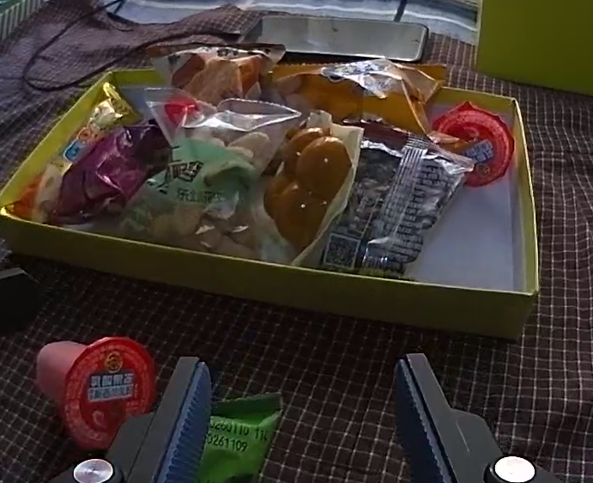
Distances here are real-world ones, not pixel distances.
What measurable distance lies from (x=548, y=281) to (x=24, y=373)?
0.847 ft

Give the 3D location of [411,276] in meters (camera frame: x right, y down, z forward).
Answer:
(0.054, 0.016, 0.245)

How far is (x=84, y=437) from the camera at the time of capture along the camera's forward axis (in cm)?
17.9

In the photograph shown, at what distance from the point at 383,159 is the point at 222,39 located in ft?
0.915

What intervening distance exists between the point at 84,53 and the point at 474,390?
1.443ft

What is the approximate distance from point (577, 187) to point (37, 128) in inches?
14.99

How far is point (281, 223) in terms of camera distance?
23.7cm

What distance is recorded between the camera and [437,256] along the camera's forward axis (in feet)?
0.832

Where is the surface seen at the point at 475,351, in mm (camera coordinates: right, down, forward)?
(78, 48, 217)

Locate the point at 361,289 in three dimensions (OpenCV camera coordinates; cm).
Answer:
(2.7, 1.9, 21.4)

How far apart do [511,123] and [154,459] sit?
0.281 m

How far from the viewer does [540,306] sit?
0.231 m

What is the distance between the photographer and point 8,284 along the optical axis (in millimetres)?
139

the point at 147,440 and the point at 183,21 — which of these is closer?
the point at 147,440

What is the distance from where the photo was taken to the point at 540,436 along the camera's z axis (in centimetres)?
18.1

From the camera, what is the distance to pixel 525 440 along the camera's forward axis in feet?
0.591

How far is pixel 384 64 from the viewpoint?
0.280 metres

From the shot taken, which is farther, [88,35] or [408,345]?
[88,35]

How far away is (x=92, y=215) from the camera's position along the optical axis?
25.6 cm

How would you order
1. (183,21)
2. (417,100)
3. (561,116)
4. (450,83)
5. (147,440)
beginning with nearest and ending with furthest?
(147,440) → (417,100) → (561,116) → (450,83) → (183,21)

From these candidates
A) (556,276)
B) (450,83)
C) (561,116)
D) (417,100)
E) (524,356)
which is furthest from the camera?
(450,83)

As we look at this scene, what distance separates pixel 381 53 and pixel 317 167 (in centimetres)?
21.3

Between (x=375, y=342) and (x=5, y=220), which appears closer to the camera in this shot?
(x=375, y=342)
